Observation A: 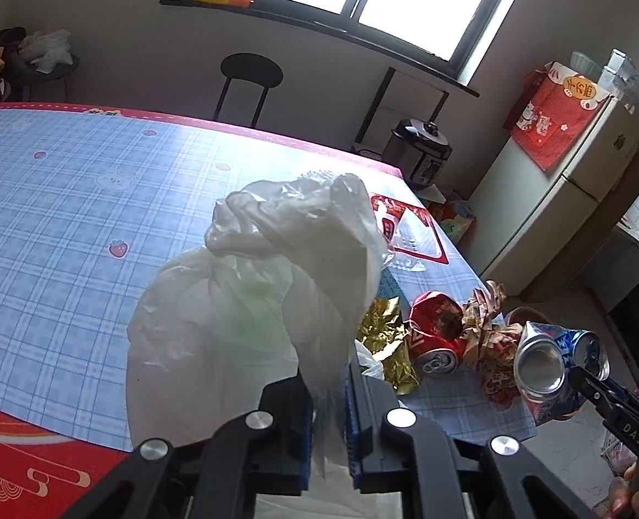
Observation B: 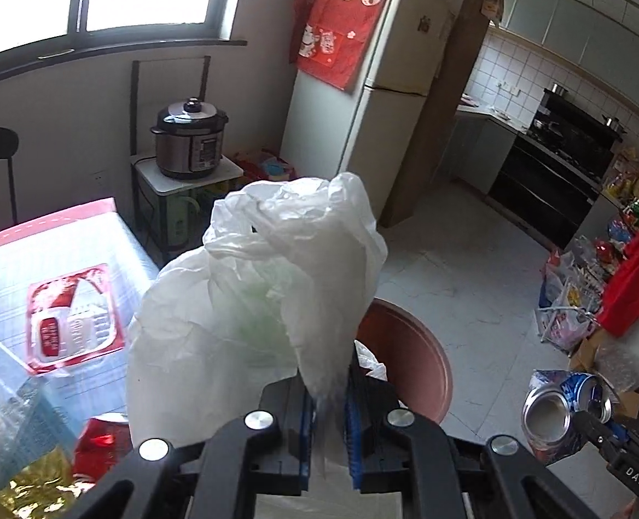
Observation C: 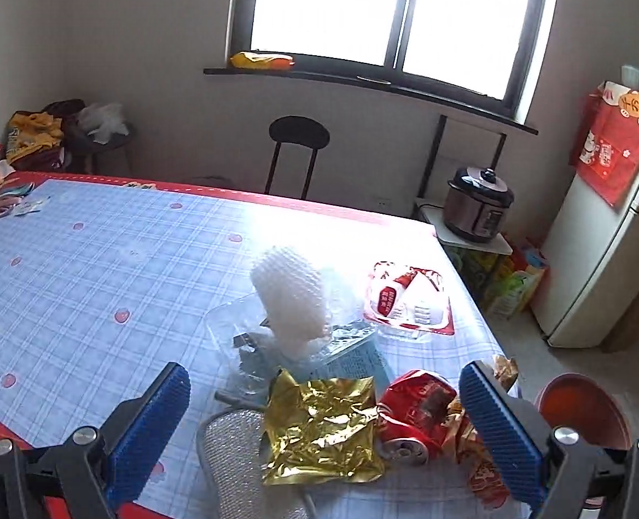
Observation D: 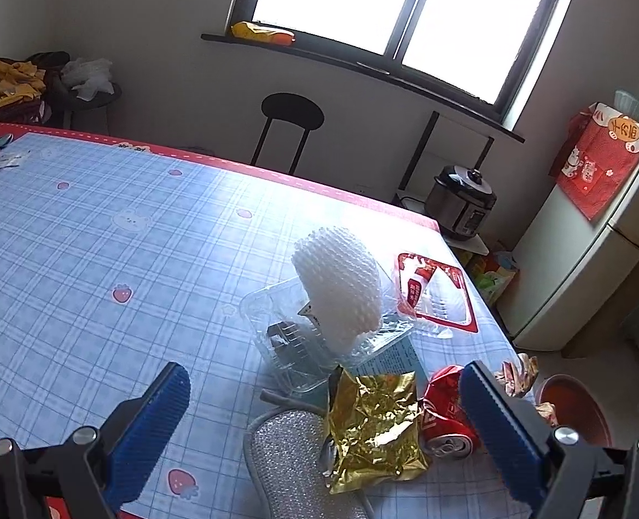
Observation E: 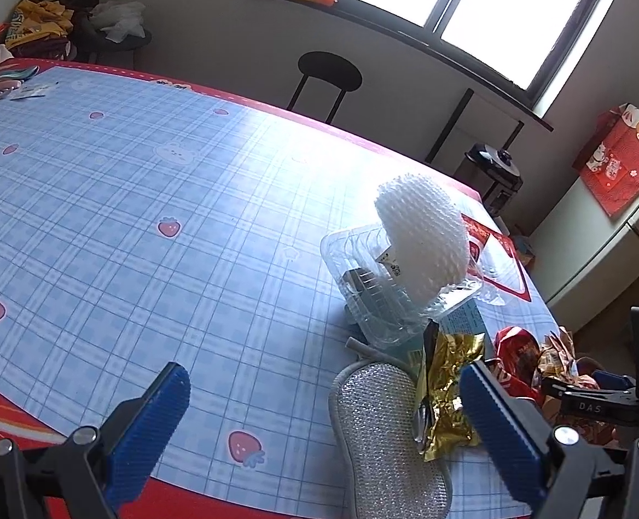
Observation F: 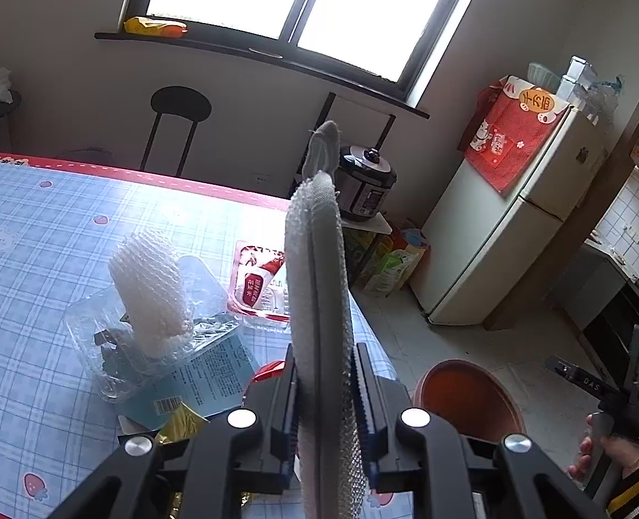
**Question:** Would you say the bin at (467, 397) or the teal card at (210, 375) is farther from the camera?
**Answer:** The bin.

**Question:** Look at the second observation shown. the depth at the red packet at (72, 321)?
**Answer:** Approximately 0.314 m.

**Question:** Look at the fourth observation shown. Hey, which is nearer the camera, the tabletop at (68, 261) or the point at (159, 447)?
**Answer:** The point at (159, 447).

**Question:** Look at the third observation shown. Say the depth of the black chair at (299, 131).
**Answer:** Approximately 1.227 m.

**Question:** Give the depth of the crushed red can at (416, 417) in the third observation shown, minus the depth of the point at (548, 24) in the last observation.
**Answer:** -0.891 m.

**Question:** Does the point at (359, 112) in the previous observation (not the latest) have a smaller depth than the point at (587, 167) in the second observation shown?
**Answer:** Yes.

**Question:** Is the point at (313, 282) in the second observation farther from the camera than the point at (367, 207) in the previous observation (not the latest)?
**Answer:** No.

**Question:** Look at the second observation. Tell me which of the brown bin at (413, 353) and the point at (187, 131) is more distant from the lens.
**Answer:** The point at (187, 131).

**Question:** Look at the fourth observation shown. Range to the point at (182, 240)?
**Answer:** Approximately 0.458 m.

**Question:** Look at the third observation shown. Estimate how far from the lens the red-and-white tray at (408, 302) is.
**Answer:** Approximately 0.469 m.

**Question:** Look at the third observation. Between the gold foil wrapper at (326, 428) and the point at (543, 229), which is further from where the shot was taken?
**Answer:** The point at (543, 229).

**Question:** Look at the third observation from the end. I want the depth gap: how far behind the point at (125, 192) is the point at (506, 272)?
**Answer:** Approximately 1.092 m.

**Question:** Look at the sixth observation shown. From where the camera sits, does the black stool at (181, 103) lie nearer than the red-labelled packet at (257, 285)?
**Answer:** No.

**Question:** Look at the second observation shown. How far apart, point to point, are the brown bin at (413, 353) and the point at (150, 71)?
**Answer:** Approximately 1.400 m.

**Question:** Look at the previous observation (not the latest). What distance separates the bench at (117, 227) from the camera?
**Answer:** Approximately 0.305 m.

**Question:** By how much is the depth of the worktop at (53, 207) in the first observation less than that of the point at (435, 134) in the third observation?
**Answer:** 1.051 m.

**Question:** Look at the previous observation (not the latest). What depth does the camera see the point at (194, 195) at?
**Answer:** Approximately 0.378 m.

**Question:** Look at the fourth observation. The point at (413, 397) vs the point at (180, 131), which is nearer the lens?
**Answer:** The point at (413, 397).

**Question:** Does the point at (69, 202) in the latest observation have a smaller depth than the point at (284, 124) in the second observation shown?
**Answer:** Yes.

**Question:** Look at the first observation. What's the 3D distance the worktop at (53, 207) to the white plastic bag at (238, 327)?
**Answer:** Approximately 0.440 m.

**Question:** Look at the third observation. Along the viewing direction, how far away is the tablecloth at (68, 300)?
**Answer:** Approximately 0.417 m.

